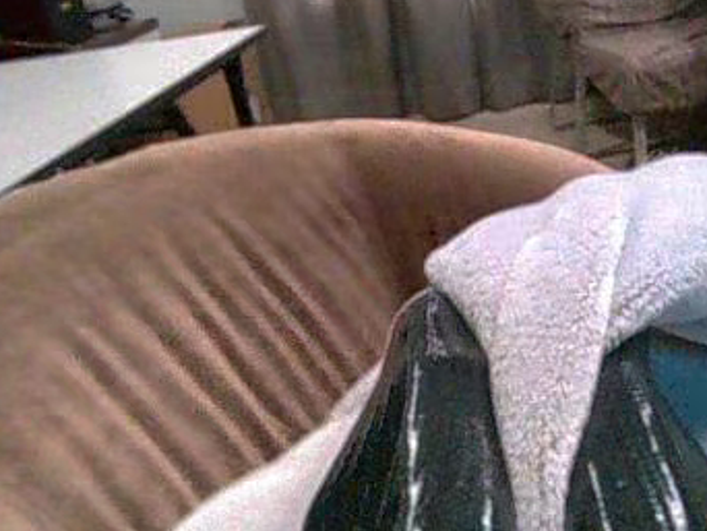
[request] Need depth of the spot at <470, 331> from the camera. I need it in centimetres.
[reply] Around 7.9 centimetres
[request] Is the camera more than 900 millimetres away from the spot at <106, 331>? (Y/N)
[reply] N
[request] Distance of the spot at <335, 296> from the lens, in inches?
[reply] Around 28.4 inches
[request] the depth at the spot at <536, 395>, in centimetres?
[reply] Around 7.1 centimetres
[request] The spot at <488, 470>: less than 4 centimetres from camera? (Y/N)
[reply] N
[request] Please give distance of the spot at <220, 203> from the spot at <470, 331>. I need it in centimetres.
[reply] Around 63.5 centimetres
